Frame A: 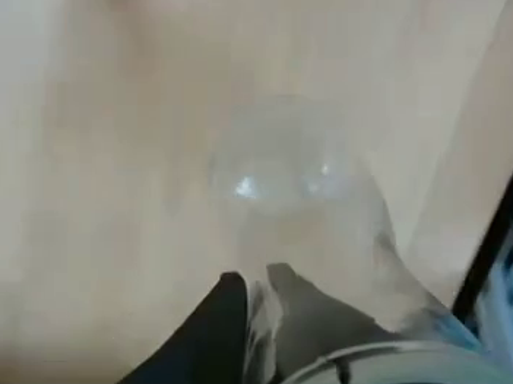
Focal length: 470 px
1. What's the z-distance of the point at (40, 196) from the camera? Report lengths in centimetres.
19.0 centimetres
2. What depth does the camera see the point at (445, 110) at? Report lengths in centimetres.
23.4 centimetres
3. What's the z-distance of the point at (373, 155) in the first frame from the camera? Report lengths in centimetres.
23.0 centimetres
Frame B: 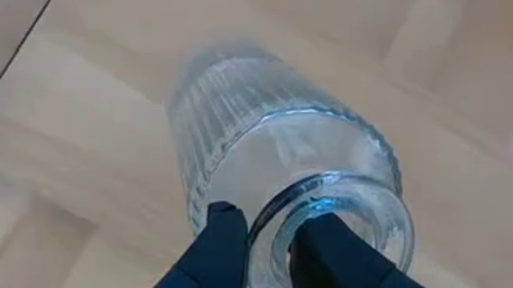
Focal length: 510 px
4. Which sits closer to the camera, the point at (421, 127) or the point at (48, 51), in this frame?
the point at (48, 51)
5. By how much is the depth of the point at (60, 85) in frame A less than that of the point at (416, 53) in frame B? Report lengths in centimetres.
25.6 centimetres
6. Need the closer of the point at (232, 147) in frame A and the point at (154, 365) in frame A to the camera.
the point at (154, 365) in frame A
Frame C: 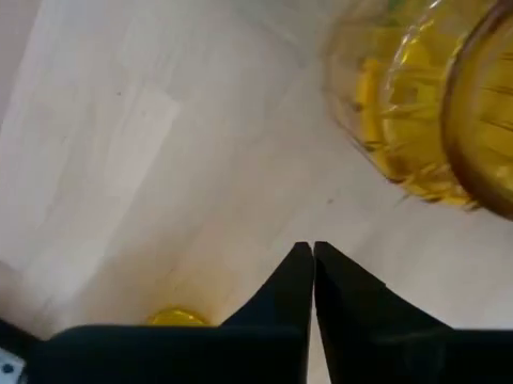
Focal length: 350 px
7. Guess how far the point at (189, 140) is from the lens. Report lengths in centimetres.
21.6 centimetres
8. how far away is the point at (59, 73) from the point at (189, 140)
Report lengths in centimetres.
8.5 centimetres
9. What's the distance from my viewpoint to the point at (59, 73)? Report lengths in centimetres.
21.2 centimetres
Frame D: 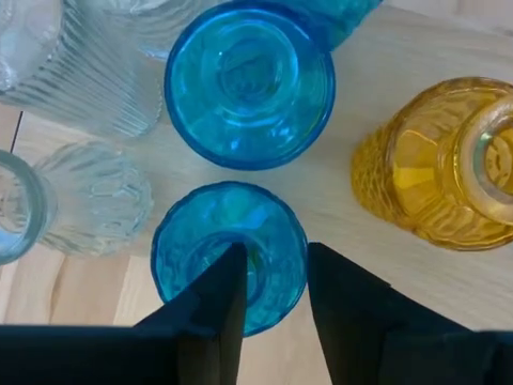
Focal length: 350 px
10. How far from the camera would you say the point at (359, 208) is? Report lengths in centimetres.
22.1 centimetres
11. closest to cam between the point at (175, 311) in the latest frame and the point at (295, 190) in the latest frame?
the point at (175, 311) in the latest frame
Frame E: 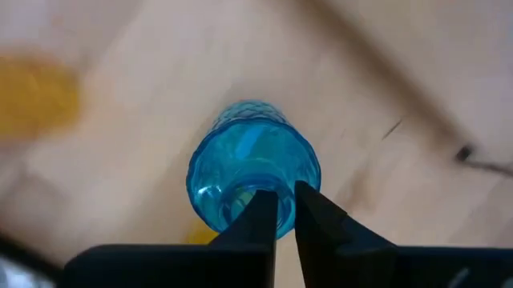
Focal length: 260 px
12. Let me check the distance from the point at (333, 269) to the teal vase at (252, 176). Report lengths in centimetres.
5.2 centimetres
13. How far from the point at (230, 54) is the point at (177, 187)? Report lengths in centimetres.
12.5 centimetres
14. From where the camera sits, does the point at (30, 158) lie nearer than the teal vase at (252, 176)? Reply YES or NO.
NO
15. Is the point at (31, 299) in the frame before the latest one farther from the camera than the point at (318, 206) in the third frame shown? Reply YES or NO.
YES
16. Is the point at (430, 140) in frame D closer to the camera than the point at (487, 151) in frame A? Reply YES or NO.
YES
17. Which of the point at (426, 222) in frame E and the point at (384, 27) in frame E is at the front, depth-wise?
the point at (384, 27) in frame E
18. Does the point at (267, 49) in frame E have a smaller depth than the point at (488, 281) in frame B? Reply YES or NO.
YES
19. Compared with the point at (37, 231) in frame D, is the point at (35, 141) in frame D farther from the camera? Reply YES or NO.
YES
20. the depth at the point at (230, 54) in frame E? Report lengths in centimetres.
21.7 centimetres
